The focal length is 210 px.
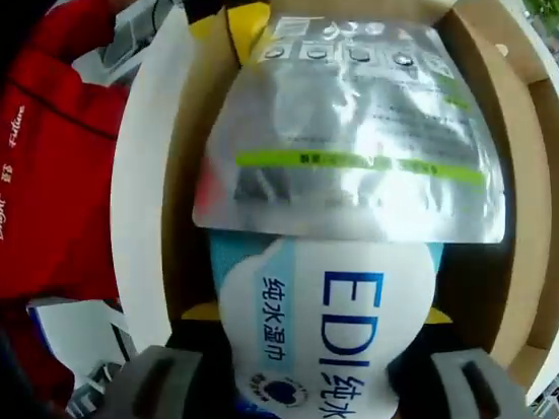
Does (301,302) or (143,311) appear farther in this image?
(143,311)

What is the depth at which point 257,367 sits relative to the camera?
6.6 centimetres

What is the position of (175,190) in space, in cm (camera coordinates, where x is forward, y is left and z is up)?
(8.1, 4.4, 0.8)

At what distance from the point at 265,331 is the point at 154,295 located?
172 millimetres

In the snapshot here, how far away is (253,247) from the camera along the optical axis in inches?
2.71

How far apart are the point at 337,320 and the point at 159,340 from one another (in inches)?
8.68

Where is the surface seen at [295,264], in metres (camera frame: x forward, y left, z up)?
(0.065, -0.005, -0.017)

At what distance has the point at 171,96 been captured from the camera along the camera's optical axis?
187mm

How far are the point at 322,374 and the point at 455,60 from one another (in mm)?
193

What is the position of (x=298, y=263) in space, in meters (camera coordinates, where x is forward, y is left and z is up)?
(0.065, -0.006, -0.017)

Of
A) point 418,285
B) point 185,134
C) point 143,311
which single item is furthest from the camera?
point 143,311

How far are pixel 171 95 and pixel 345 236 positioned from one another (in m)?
0.23

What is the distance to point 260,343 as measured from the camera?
66 millimetres

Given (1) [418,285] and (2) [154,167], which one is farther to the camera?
(2) [154,167]

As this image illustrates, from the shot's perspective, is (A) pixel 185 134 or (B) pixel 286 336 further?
(A) pixel 185 134

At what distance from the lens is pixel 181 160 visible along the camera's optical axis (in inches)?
3.32

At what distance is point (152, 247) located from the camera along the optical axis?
0.590ft

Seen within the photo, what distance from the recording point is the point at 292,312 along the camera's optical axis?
6.4 centimetres

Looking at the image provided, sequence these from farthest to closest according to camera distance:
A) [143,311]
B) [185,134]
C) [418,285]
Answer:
[143,311] → [185,134] → [418,285]

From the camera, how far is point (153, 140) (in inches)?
7.33

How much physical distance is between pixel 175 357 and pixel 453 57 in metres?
0.22

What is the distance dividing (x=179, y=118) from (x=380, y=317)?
108 mm

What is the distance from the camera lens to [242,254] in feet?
0.23
